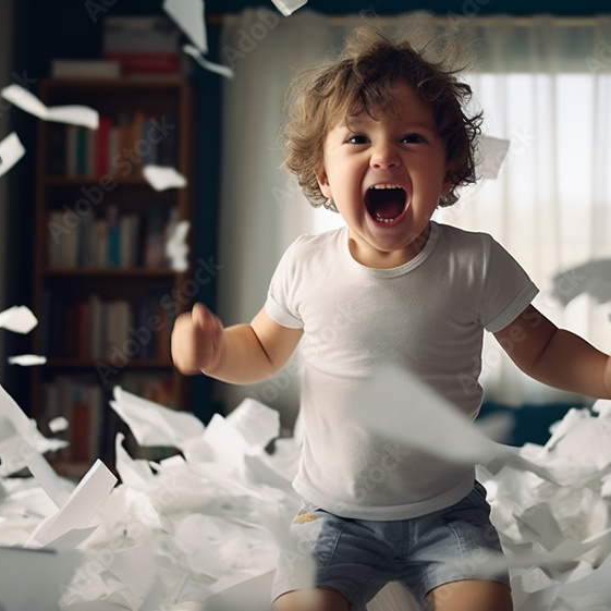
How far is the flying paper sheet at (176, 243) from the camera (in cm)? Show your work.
Endpoints: (180, 220), (178, 272)
Physical size ≈ 19.2 cm
Apparent size = √((180 - 178)² + (272 - 220)²) = 52 px
Focal length ≈ 810 px
Distance = focal length · physical size / apparent size = 810 · 19.2 / 52 = 299.1 cm
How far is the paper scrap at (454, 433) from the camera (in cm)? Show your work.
Endpoints: (386, 367), (555, 482)
Physical size ≈ 15.8 cm
Apparent size = √((555 - 386)² + (482 - 367)²) = 204 px
Distance = focal length · physical size / apparent size = 810 · 15.8 / 204 = 62.7 cm
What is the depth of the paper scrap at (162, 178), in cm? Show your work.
Endpoints: (143, 178), (185, 178)
Physical size ≈ 14.2 cm
Apparent size = 185 - 143 = 42 px
Distance = focal length · physical size / apparent size = 810 · 14.2 / 42 = 273.9 cm
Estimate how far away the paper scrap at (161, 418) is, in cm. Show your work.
Endpoints: (109, 403), (200, 438)
Physical size ≈ 13.6 cm
Apparent size = √((200 - 109)² + (438 - 403)²) = 97 px
Distance = focal length · physical size / apparent size = 810 · 13.6 / 97 = 113.6 cm
